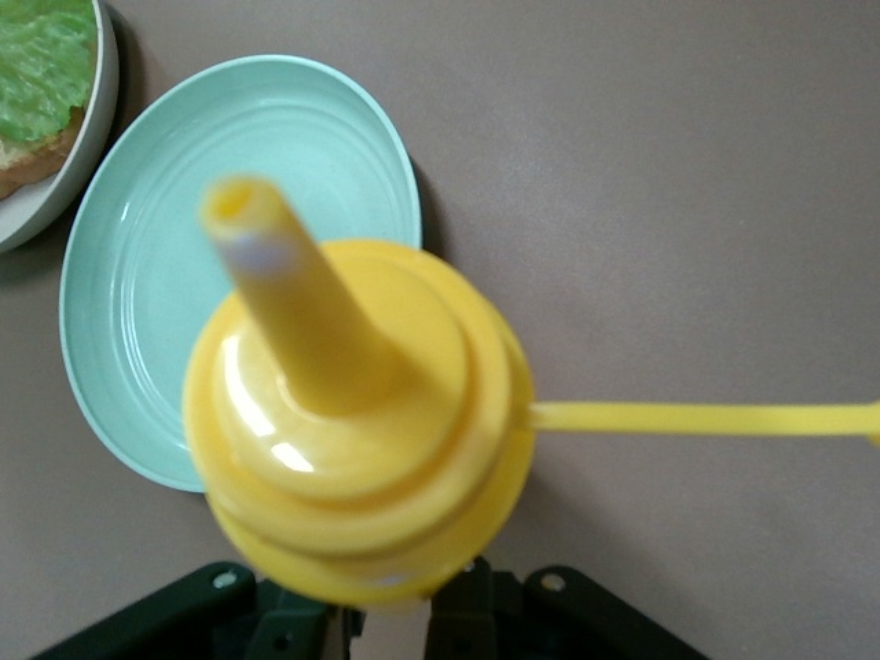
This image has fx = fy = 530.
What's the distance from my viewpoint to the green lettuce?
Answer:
about 29.1cm
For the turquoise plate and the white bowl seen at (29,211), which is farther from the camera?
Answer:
the white bowl
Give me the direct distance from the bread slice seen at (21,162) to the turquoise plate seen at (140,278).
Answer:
about 11.7cm
